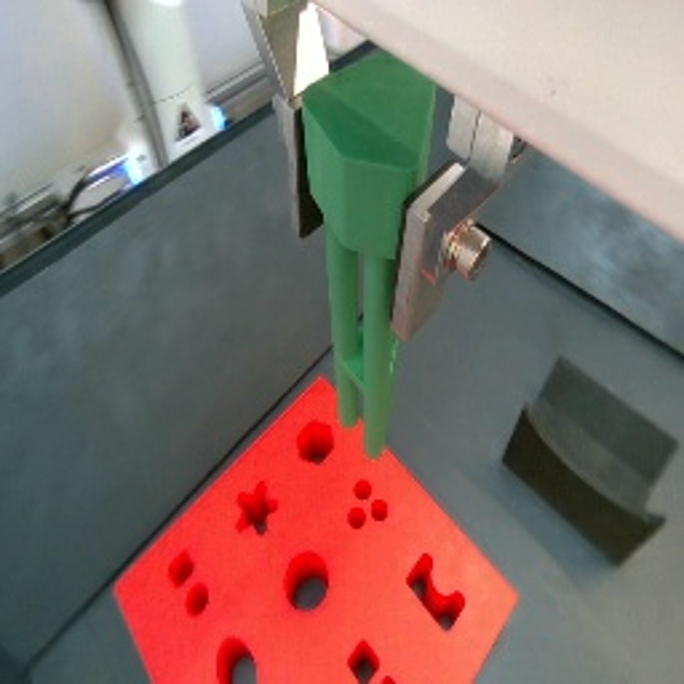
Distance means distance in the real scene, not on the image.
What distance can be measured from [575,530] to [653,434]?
105mm

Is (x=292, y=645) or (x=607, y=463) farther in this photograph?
(x=607, y=463)

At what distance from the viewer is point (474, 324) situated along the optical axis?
1.718 feet

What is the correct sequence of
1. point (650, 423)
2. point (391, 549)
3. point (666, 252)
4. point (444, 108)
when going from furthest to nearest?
point (444, 108) > point (666, 252) > point (650, 423) > point (391, 549)

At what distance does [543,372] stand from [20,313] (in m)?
0.530

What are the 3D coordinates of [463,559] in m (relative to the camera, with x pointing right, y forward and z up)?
(0.105, 0.338, -0.131)

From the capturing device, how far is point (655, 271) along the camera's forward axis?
1.610ft

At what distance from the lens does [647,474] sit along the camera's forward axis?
0.405 m

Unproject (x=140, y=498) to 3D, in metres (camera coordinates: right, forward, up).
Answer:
(-0.187, 0.401, -0.111)

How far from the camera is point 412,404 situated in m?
0.470

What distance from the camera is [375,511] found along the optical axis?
371 mm

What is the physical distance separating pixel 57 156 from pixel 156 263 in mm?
550

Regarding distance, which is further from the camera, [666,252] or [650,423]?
[666,252]

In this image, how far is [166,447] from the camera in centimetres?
41.4

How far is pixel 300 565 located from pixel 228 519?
0.069 m

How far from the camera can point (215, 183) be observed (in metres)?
0.440

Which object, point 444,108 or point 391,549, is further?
point 444,108

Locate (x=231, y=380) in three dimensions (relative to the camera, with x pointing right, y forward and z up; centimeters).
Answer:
(-11.0, 44.7, -2.9)

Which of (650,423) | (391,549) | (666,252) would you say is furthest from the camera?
(666,252)

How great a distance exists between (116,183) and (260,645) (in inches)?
22.65

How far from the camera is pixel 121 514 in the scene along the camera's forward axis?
15.47 inches

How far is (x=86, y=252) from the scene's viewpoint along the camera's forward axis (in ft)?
1.250

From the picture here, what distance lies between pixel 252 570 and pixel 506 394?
0.308 metres
